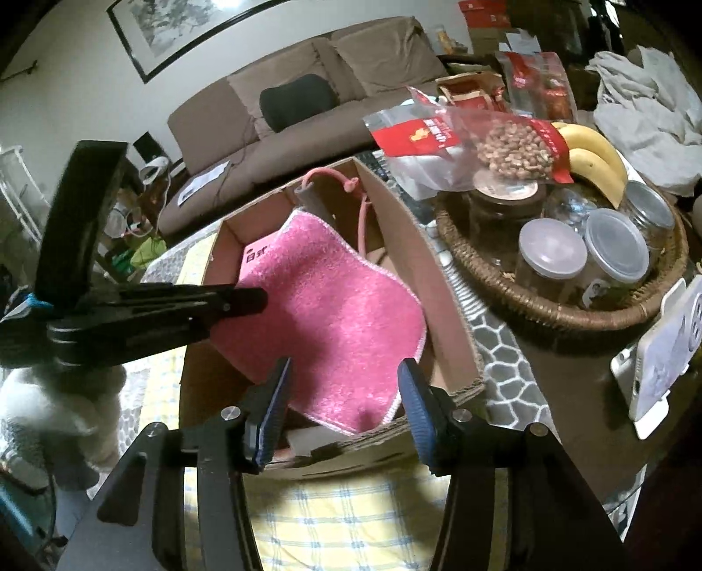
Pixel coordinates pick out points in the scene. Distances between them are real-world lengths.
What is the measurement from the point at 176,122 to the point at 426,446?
204.6 centimetres

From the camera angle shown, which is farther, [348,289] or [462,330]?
[348,289]

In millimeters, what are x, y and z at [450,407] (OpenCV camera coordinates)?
(36, 39, 80)

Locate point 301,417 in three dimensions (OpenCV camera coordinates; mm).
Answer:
(-32, 93, 184)

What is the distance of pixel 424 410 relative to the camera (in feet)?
0.26

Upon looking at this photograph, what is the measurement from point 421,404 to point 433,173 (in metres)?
0.21

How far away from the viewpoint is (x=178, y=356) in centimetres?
41.3

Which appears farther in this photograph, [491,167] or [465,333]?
[491,167]

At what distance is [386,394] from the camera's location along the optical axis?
192 millimetres

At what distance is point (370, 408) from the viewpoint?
0.18m

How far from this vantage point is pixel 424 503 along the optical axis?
176mm

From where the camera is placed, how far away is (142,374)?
0.43m

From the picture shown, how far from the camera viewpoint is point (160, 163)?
1.17 meters

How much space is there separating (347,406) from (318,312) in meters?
0.08

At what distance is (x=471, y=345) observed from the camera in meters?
0.11

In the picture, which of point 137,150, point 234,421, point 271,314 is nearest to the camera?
point 234,421

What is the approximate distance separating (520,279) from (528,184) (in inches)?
4.15

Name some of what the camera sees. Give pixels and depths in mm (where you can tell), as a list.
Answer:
- box (443, 316)
- dark cushion (299, 101): 1149 mm
- woven tray (549, 308): 184 mm
